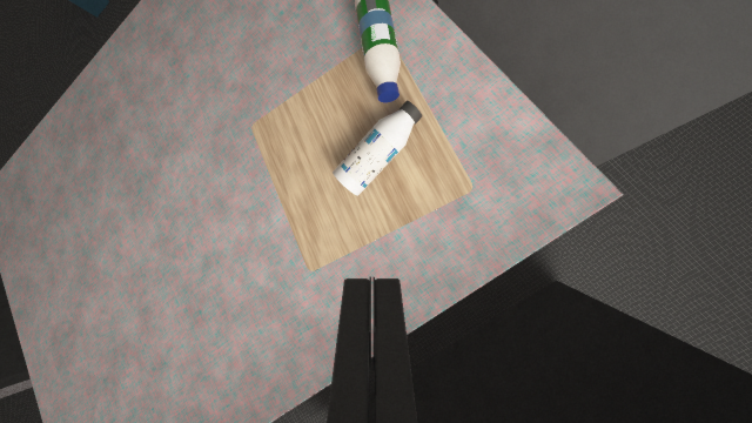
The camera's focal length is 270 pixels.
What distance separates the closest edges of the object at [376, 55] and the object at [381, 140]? about 0.7 in
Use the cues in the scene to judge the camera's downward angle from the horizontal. about 73 deg
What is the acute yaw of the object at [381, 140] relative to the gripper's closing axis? about 44 deg
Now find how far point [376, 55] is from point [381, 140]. about 4.5 in
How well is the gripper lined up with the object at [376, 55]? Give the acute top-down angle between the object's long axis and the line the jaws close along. about 80 deg
